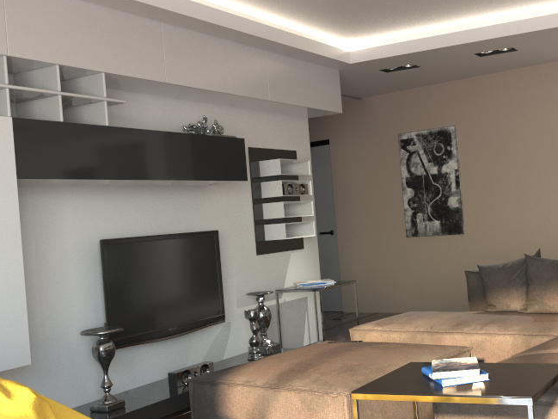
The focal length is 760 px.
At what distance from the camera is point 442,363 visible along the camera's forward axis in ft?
8.12

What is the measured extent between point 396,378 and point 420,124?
600 cm

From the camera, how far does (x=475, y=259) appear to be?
780cm

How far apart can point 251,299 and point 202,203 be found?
95 centimetres

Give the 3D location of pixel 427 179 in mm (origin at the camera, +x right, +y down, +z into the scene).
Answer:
(1615, -331, 8155)

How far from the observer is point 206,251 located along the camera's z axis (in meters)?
5.75

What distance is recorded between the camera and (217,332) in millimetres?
5991

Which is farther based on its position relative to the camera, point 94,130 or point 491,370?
point 94,130

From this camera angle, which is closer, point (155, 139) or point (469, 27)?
point (155, 139)

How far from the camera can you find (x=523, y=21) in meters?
5.85

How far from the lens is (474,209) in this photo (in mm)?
7791

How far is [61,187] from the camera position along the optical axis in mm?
4935

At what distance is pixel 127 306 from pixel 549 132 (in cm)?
437

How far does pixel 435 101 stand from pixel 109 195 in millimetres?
4114

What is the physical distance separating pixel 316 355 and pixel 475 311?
5.11ft

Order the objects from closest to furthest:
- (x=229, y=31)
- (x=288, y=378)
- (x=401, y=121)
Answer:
1. (x=288, y=378)
2. (x=229, y=31)
3. (x=401, y=121)

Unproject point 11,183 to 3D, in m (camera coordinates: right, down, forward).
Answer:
(-1.35, -0.13, 4.21)

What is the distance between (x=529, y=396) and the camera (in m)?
2.09

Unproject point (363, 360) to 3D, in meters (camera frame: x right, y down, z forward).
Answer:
(0.40, 0.73, 3.65)

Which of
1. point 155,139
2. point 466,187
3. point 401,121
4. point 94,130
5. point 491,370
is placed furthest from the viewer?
point 401,121

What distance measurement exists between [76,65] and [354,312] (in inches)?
206

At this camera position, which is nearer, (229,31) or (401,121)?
(229,31)

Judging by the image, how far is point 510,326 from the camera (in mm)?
4306
